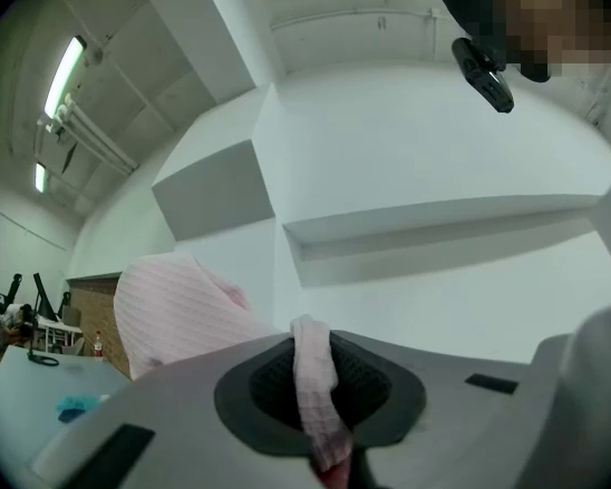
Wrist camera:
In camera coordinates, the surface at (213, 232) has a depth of 18.3 inches.
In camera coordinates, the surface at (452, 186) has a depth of 13.7 inches.
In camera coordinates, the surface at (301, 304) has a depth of 19.1 inches.
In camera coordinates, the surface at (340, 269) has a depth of 20.2 inches.
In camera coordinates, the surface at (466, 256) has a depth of 16.2 inches.
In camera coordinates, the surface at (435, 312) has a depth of 15.2 inches.
